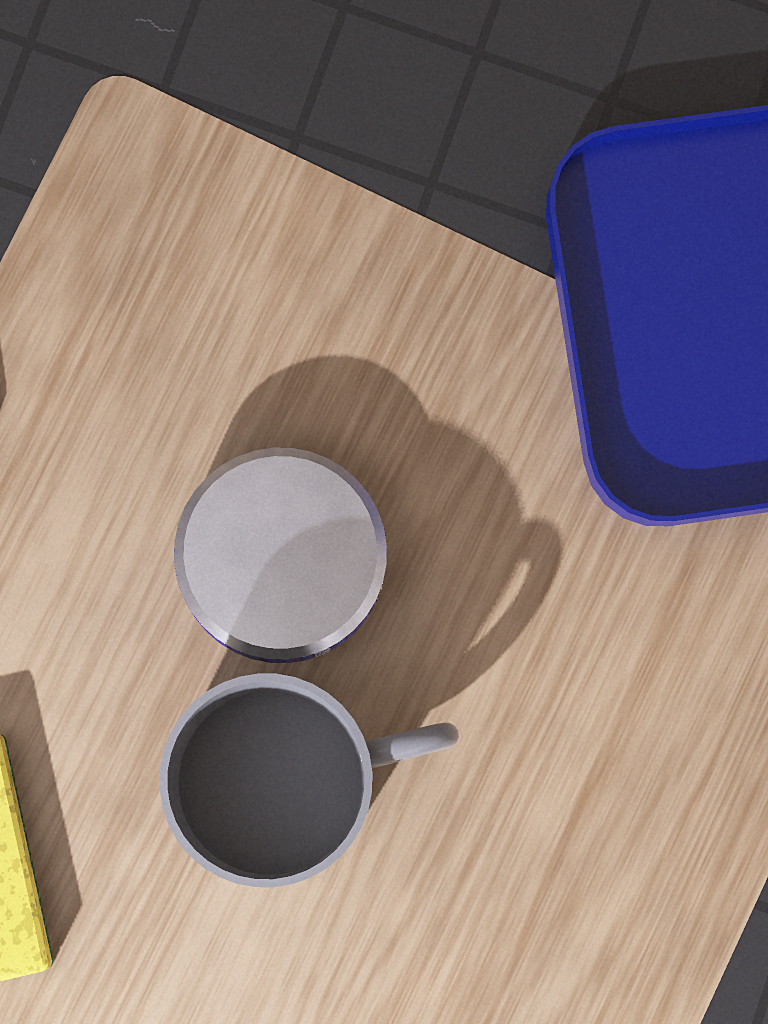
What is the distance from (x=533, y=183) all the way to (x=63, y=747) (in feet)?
1.00

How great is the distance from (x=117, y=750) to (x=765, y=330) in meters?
0.32

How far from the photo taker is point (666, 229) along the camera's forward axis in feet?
3.67

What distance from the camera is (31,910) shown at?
1.06 metres

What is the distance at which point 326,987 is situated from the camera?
3.550ft

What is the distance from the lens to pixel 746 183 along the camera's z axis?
1.12 m

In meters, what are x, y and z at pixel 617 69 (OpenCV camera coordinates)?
(0.098, -0.186, 1.129)

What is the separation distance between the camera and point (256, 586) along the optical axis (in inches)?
41.92

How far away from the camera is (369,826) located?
1.09 metres

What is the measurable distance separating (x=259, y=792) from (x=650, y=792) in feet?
0.52

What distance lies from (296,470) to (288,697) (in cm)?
9.4

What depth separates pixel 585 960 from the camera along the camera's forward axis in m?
1.09

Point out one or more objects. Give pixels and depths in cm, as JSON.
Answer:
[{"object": "mug", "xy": [275, 778], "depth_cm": 108.7}]

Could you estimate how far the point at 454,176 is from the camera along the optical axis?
1.12 meters

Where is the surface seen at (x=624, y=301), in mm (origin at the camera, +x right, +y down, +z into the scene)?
(100, -87, 1114)
